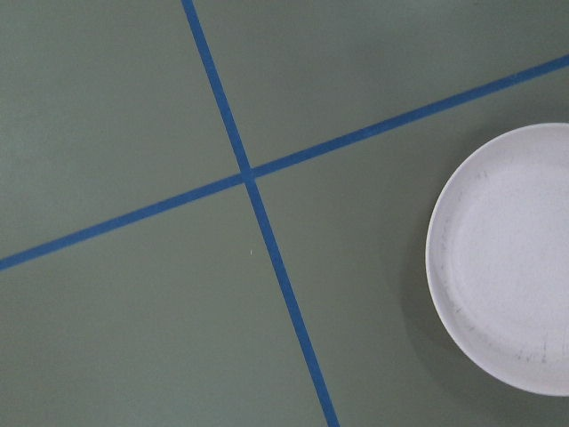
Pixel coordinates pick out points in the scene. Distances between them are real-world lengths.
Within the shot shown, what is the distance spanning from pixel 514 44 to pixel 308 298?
12.18 inches

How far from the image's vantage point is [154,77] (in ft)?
1.30

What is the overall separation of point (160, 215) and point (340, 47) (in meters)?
0.23

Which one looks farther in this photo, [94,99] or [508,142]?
[94,99]

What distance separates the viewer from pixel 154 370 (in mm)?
383

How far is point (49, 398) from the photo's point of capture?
15.09 inches

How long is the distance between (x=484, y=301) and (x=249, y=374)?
224mm

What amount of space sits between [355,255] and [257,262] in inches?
3.60

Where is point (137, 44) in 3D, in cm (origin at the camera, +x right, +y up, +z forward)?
(-14.2, 16.5, 39.7)

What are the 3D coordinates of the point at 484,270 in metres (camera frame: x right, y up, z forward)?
(0.182, -0.050, 0.376)

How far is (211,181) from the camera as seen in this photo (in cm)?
39.0

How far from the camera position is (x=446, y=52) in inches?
15.41

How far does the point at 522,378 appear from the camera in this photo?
353mm

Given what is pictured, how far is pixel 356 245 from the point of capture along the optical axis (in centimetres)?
38.6

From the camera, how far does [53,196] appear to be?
0.39 metres

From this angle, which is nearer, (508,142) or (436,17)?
(508,142)

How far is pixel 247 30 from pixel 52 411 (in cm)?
40.2

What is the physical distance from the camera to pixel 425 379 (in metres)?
0.38

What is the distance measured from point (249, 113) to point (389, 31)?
155mm

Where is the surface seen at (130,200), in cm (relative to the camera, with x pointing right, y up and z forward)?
(-14.6, 1.4, 39.0)
